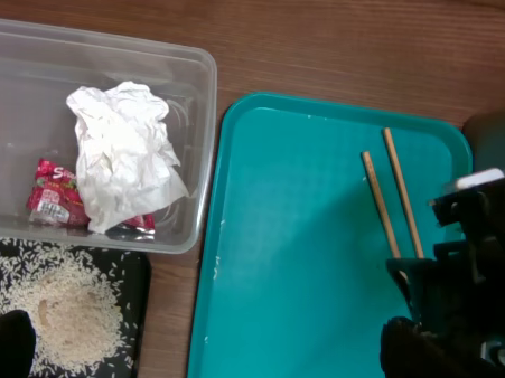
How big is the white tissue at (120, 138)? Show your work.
Actual size ≈ 13.6 cm
Edges: (110, 90), (138, 214)
Apparent size = √((138 - 110)² + (214 - 90)²) = 127 px
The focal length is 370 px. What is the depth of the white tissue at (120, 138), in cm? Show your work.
Distance from the camera = focal length · actual size / apparent size = 370 · 13.6 / 127 = 39.6 cm
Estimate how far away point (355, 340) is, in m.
0.42
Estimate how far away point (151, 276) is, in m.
0.41
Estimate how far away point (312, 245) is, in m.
0.42
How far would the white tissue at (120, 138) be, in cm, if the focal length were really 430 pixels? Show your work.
Distance from the camera = focal length · actual size / apparent size = 430 · 13.6 / 127 = 46.0 cm
